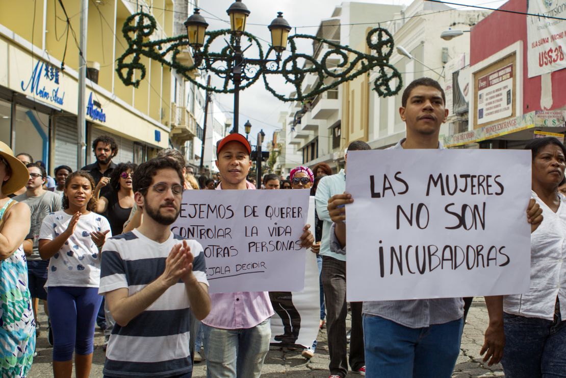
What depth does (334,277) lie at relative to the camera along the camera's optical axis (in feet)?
15.3

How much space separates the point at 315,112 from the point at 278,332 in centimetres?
4219

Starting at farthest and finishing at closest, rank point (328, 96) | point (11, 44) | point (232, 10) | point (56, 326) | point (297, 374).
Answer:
point (328, 96) → point (11, 44) → point (232, 10) → point (297, 374) → point (56, 326)

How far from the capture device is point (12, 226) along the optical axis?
2.77 meters

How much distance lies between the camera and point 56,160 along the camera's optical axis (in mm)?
13438

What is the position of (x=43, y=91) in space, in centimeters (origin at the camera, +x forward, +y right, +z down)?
(1159, -541, -221)

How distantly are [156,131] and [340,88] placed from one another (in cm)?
2060

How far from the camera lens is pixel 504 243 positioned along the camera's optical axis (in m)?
2.56

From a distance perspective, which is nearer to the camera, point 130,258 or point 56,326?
point 130,258

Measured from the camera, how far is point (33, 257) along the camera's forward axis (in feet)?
18.9

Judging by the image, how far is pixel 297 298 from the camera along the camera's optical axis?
5227 mm

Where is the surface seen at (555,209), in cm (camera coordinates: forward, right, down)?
(305, 162, 12)

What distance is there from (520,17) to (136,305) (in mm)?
14412

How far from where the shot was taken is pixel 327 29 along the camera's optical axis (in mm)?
44719

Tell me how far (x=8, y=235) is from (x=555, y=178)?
307 centimetres

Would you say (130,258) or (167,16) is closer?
(130,258)

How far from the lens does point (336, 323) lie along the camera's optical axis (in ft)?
15.0

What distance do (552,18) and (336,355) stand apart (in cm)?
1025

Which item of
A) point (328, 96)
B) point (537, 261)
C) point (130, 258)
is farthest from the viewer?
point (328, 96)

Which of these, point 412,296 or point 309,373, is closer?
point 412,296

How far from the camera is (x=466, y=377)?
468 cm

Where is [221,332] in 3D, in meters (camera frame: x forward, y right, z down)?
(2.96, -0.35, 0.83)

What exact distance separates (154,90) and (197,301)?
2350cm
